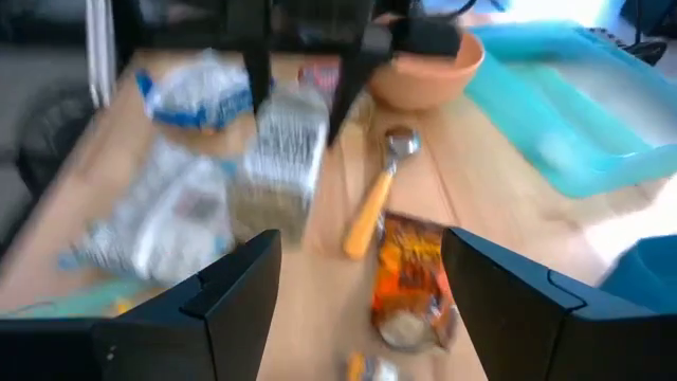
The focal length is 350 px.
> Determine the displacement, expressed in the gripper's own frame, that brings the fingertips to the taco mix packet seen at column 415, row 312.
right 4.0 cm; down 9.8 cm; forward 8.5 cm
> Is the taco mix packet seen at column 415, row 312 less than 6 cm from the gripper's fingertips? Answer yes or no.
no
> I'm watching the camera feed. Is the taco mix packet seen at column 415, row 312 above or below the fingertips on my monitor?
below
